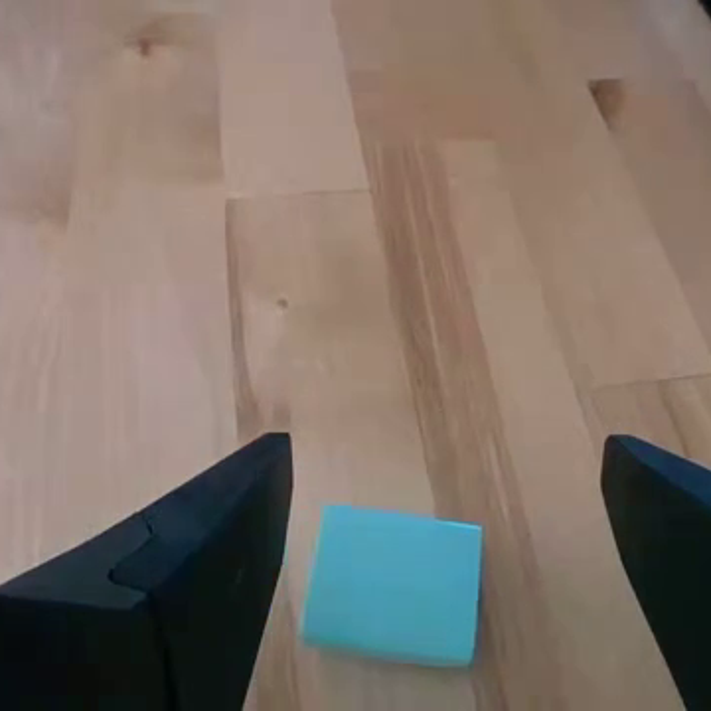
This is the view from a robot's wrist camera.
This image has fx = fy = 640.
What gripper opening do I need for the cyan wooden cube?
1.4 inches
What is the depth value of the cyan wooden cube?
5.3 inches
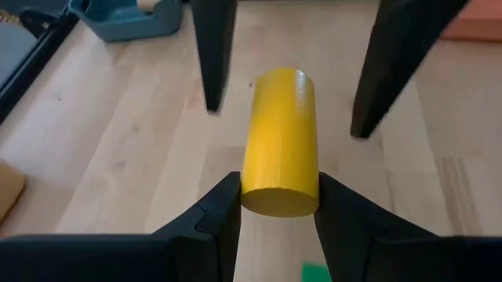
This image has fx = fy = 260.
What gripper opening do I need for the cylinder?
1.0 inches
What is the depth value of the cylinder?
3.5 inches
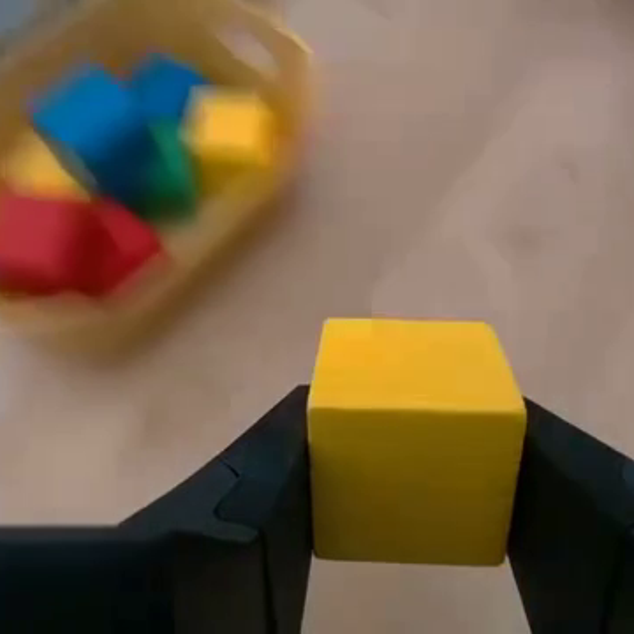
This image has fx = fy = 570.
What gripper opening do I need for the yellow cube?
1.2 inches
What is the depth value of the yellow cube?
3.1 inches
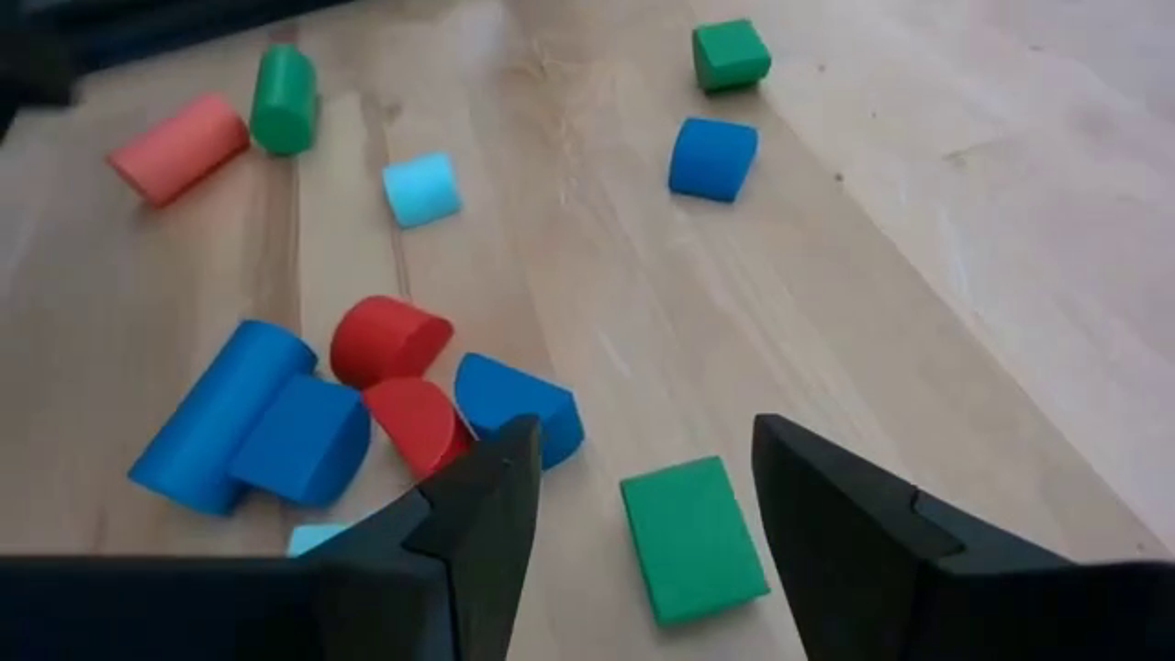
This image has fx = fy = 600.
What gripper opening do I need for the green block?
1.2 inches
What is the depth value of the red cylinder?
11.7 inches
